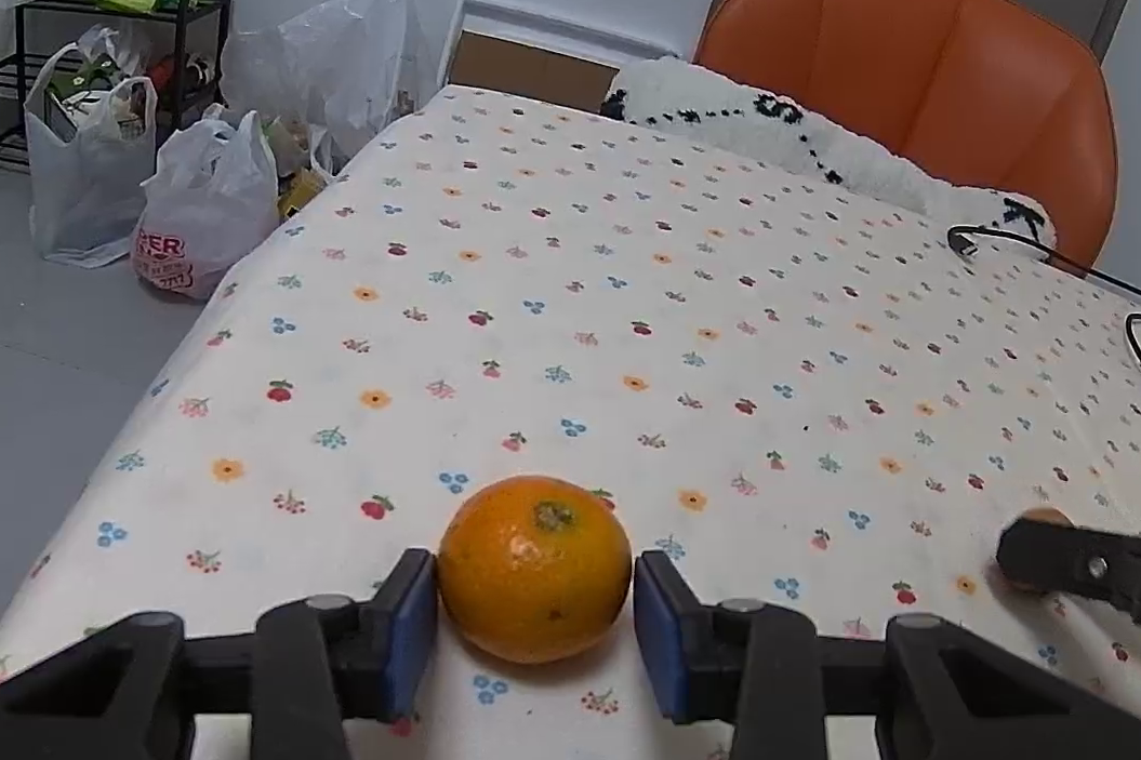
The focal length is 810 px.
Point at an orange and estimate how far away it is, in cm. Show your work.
Pixel: (535, 556)
Edges: (445, 534), (622, 605)
Size in the image = sqrt((622 - 445)^2 + (605 - 534)^2) = 191 px
Physical size: about 3.5 cm
Depth = focal length * physical size / size in the image = 810 * 3.5 / 191 = 14.8 cm
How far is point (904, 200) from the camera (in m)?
0.722
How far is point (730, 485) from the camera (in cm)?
22.2
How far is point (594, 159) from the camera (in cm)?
39.1
